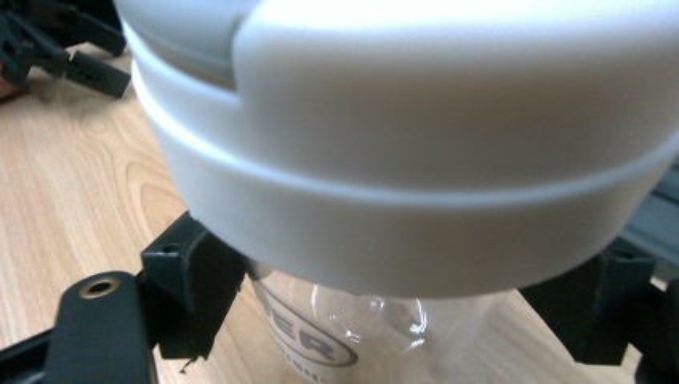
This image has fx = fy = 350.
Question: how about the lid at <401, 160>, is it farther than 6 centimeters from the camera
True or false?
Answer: false

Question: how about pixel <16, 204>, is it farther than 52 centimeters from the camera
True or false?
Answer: false

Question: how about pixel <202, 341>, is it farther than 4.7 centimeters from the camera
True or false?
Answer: true

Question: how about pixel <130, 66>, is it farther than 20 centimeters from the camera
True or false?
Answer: true

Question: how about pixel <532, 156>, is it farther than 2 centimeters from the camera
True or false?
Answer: true

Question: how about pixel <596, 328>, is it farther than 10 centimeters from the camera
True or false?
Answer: false

